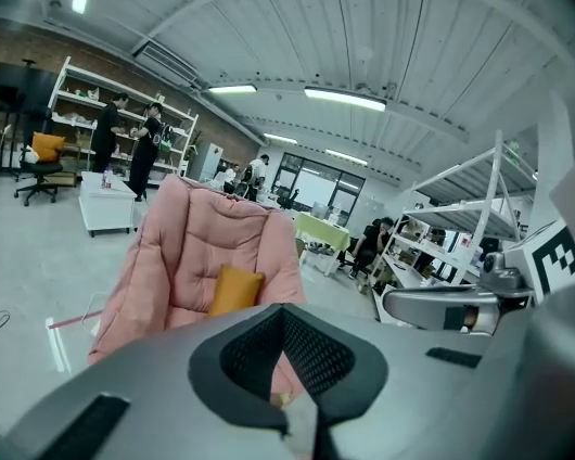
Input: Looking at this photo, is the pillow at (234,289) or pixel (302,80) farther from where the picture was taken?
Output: Pixel (302,80)
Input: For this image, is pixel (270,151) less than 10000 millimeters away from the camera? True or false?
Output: True
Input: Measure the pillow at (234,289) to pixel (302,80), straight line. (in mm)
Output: 3230 millimeters
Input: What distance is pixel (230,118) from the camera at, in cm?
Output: 416.7 centimeters
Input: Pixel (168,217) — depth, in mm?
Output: 508 millimeters
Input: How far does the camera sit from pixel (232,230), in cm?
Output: 69.8 centimeters
